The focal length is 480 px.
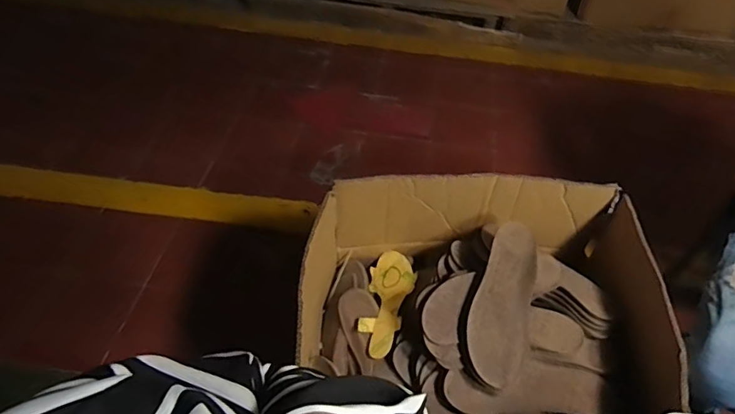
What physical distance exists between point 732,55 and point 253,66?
1809mm

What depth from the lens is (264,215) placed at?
1330 millimetres

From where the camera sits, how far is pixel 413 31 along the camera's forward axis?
6.220 feet

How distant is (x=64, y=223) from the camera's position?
1294 millimetres

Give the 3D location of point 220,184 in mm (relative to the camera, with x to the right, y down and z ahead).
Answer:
(-403, -65, 1371)

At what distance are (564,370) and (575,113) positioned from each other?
1277 mm

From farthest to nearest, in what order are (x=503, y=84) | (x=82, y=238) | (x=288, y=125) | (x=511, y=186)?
(x=503, y=84) → (x=288, y=125) → (x=82, y=238) → (x=511, y=186)

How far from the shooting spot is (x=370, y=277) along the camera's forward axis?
94.2 centimetres

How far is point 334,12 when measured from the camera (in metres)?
1.936

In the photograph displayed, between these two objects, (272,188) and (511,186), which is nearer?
(511,186)

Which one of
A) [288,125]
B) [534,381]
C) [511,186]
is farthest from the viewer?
[288,125]

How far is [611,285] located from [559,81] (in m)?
1.076

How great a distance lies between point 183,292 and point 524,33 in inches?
60.95

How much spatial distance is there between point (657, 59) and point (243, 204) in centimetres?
164.6

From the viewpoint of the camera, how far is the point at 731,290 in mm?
635

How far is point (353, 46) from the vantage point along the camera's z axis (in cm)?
190.9

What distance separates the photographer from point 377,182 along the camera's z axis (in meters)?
0.798

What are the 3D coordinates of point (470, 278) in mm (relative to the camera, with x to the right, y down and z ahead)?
(169, 115, 771)

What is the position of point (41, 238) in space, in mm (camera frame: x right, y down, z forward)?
(-800, 76, 1268)

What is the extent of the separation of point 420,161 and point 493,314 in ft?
2.631

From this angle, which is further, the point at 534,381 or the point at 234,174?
the point at 234,174

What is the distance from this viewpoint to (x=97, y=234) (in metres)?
1.281
